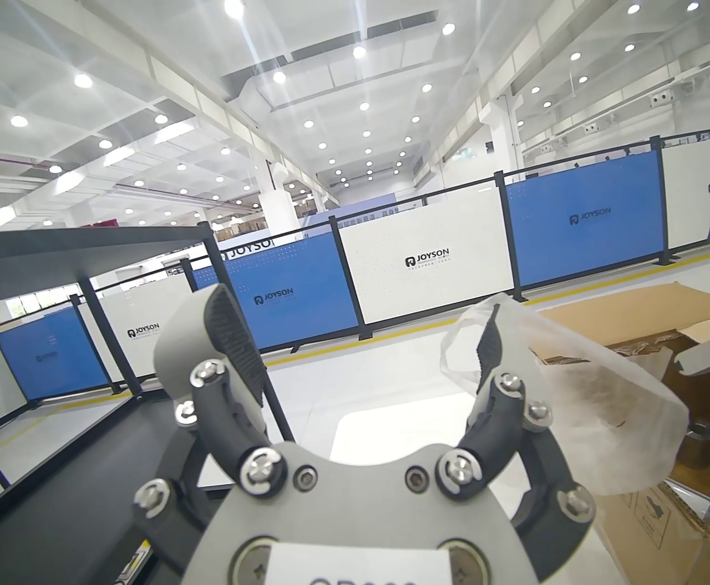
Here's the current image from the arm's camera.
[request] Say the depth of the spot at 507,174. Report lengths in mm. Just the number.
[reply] 2199
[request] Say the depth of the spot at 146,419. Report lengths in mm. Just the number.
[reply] 558
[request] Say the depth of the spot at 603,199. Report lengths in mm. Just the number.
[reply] 2216
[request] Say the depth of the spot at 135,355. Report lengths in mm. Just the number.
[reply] 2637
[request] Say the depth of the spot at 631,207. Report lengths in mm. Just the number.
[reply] 2222
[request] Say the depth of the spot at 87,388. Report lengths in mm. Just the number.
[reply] 2774
